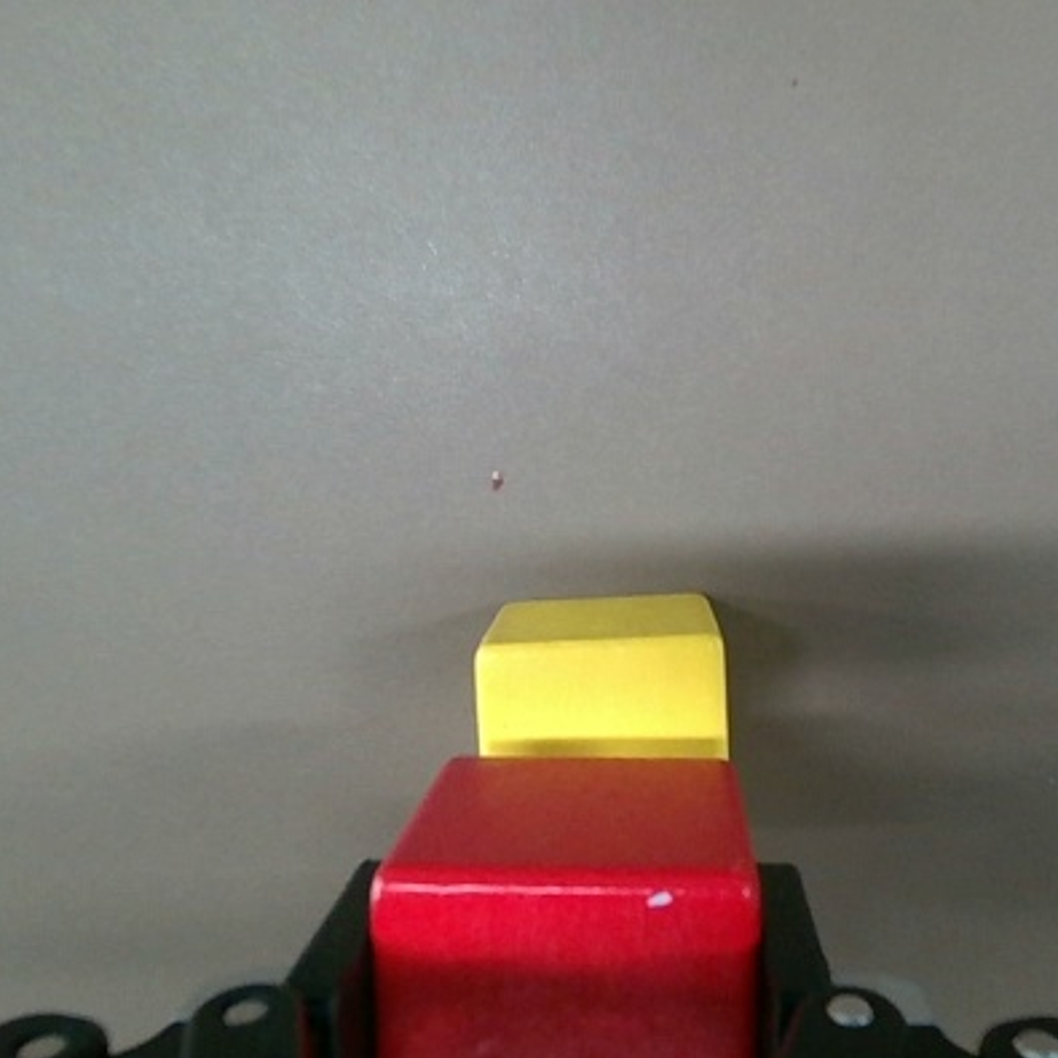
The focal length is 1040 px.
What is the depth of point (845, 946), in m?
0.26
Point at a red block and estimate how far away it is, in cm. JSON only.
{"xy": [563, 903], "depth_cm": 13.1}
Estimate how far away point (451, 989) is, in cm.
13.2
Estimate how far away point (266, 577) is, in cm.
25.0
